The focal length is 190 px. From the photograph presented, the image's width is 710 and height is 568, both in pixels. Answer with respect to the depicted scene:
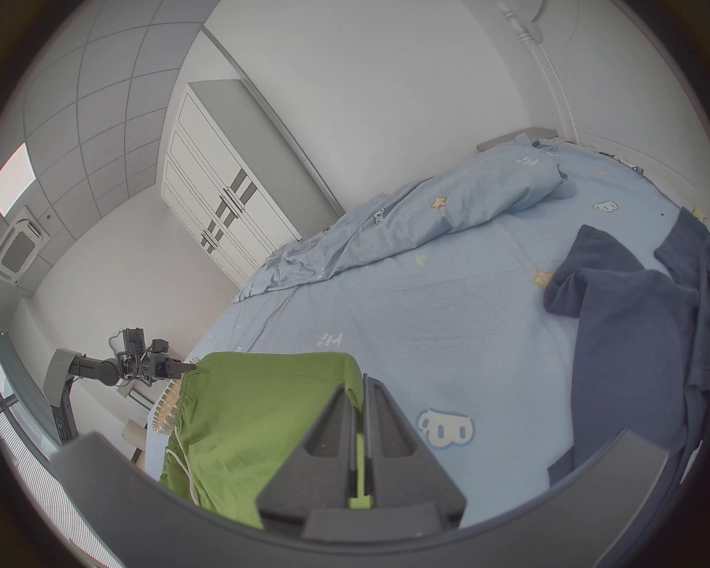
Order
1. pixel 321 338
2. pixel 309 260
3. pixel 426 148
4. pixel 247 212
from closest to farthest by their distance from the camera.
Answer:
pixel 321 338
pixel 309 260
pixel 426 148
pixel 247 212

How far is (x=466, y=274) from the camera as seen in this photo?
0.263 meters

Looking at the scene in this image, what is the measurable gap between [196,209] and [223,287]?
1.109 meters

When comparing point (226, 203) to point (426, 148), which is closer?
point (426, 148)

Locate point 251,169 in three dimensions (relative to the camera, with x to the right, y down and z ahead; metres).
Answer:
(-0.671, -0.753, 1.045)

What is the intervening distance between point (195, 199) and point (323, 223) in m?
1.318

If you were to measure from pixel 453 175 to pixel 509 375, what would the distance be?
45.7 centimetres

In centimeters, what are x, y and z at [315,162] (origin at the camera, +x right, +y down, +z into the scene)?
(-31.4, -99.3, 138.0)

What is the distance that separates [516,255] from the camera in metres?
0.226

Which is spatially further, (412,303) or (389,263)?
(389,263)

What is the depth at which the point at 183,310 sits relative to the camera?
2036 mm

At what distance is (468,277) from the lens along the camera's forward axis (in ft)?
0.847

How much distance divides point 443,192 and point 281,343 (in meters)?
0.503

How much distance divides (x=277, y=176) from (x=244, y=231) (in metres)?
0.563

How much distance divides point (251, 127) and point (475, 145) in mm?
1545

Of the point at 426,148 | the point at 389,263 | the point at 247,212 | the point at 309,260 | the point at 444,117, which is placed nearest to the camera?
the point at 389,263

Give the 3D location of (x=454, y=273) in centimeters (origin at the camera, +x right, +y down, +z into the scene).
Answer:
(15.9, -1.7, 28.0)

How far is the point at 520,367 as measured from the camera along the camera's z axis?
5.30 inches

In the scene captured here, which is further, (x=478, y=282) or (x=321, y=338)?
(x=321, y=338)

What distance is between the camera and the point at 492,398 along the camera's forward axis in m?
0.132

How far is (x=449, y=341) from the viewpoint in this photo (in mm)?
204

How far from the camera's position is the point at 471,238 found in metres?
0.318

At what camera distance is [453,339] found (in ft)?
0.662
